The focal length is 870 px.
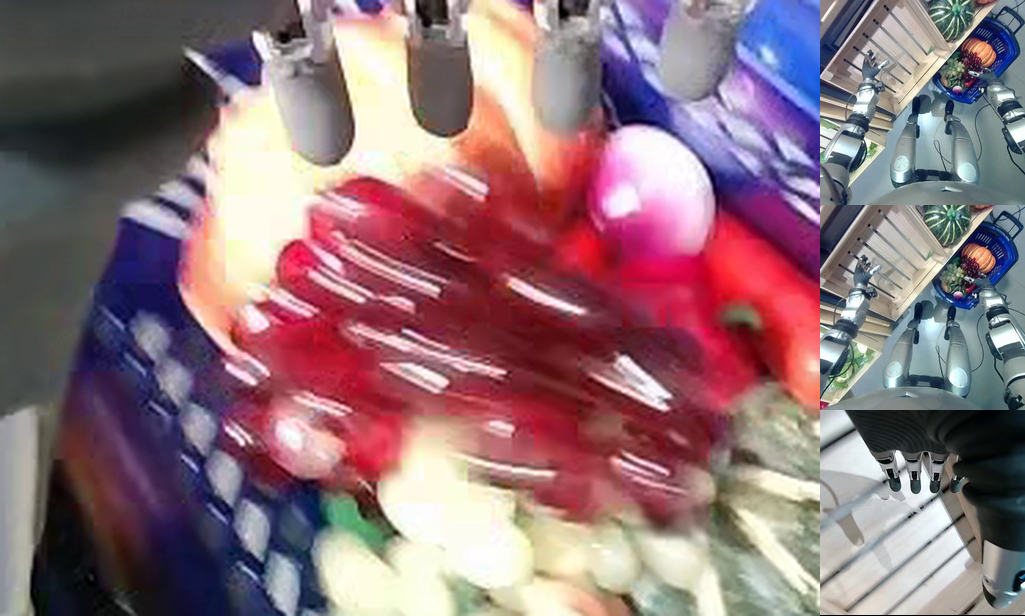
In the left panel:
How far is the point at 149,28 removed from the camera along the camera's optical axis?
0.056 meters

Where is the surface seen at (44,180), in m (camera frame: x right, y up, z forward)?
(-0.021, 0.008, 0.054)

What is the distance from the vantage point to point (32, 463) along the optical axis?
0.070 metres

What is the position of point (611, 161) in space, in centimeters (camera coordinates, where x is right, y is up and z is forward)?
(7.8, 5.7, 32.9)

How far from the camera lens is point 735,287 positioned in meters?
0.349

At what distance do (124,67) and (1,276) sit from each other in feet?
0.052

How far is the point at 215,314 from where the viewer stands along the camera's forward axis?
35.8cm

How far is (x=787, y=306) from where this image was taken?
0.341m

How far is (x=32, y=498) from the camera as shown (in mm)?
72

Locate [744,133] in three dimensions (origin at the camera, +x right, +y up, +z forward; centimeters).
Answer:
(12.4, 6.5, 31.1)

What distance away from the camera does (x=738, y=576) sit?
32.8 centimetres

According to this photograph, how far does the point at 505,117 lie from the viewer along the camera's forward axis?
311 mm

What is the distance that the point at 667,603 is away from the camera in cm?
30.7
